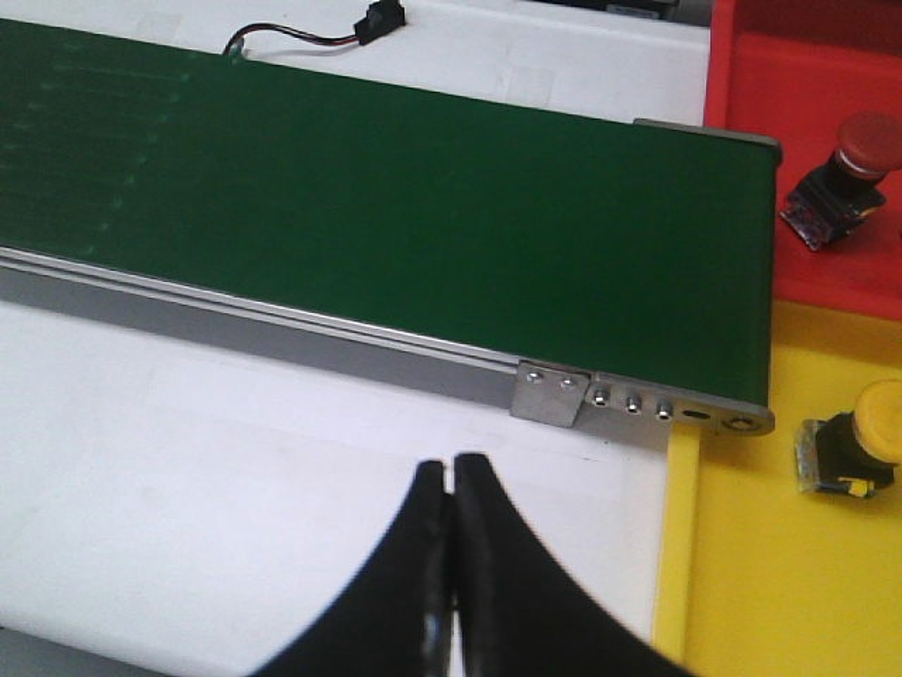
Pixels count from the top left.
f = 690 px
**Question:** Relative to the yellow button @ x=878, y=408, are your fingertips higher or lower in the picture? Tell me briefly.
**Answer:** In the picture, the fingertips appear lower than the yellow button @ x=878, y=408.

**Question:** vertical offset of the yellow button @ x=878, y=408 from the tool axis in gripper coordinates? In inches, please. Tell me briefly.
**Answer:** Go 2.5 inches down.

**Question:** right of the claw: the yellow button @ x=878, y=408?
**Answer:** yes

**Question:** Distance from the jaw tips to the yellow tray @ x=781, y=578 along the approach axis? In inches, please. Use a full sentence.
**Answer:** Projected onto the approach axis, the distance from the fingertips to the yellow tray @ x=781, y=578 comes to 6.5 inches.

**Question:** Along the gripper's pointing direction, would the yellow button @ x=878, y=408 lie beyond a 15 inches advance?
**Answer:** no

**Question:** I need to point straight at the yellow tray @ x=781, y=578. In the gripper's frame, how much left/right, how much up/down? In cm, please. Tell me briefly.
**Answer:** Go 15.6 centimeters to the right and 15.8 centimeters down.

